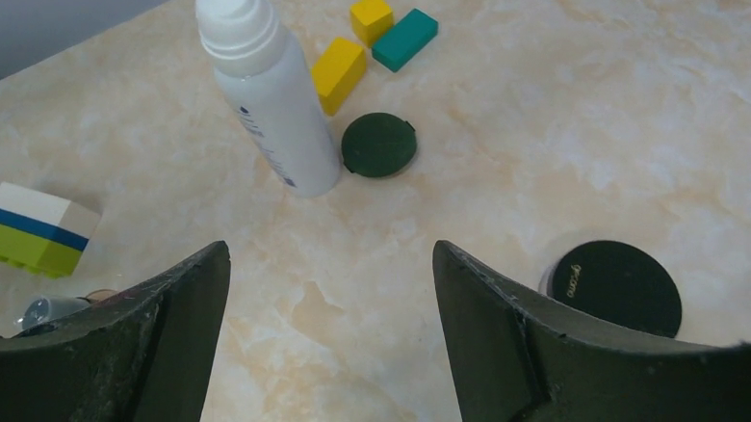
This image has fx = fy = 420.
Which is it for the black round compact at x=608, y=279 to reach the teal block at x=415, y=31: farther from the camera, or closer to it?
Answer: Farther
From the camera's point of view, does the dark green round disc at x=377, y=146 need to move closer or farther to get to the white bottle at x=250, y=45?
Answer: Closer
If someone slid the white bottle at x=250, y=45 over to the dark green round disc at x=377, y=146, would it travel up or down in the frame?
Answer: Down
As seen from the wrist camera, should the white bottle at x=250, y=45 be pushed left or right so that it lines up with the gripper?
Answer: Right
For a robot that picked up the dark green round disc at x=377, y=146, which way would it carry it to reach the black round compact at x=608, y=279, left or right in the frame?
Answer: Right
